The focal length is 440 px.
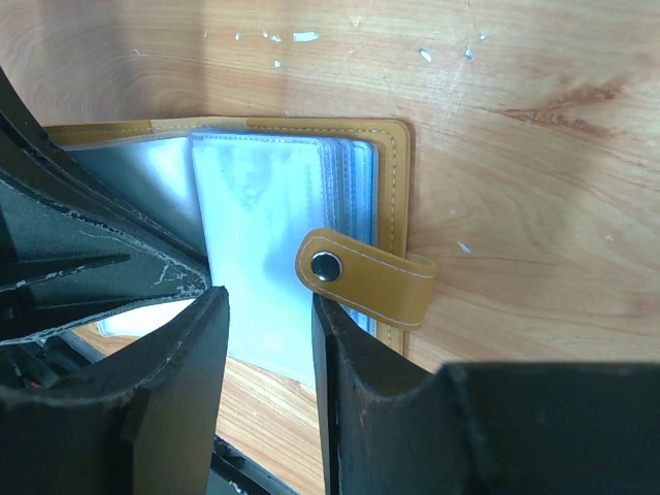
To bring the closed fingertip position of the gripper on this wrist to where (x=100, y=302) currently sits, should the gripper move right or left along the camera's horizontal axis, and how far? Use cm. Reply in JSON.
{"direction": "left", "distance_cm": 6.8}

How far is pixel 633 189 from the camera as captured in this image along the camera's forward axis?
10.8cm

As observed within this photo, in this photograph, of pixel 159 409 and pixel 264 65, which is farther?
pixel 264 65

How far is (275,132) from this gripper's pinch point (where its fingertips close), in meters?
0.056

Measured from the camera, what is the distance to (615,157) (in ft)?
0.354

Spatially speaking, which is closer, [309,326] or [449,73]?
[449,73]

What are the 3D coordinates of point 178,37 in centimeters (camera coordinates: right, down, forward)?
(-5.6, -7.7, 15.7)

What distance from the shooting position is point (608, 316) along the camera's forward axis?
121mm

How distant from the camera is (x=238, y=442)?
0.238m

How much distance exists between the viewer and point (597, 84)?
104 millimetres

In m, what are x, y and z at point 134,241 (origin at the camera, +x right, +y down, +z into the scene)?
(-0.070, -0.002, 0.153)

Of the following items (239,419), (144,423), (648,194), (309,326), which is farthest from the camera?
(239,419)

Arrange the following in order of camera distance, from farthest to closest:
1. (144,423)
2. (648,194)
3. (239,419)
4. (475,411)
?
(239,419) → (648,194) → (144,423) → (475,411)

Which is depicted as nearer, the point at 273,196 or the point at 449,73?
the point at 449,73

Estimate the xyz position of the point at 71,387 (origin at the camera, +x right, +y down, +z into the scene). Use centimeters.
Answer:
(-4.0, 2.2, 6.5)

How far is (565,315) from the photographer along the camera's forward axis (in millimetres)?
126

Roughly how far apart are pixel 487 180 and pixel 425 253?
0.095ft

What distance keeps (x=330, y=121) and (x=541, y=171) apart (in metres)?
0.061

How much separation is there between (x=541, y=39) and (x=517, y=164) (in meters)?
0.029

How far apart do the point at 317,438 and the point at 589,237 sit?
5.61 inches

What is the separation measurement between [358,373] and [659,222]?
0.267 ft

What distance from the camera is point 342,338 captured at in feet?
0.327

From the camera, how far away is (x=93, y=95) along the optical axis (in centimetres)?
19.4

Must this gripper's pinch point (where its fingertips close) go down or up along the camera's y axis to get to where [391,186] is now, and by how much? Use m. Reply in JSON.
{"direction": "up", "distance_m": 0.036}

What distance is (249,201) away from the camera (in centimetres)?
15.0

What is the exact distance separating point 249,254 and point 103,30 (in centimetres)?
11.6

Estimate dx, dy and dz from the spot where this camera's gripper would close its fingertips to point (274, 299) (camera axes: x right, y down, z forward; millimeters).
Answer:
(0, 2, 13)
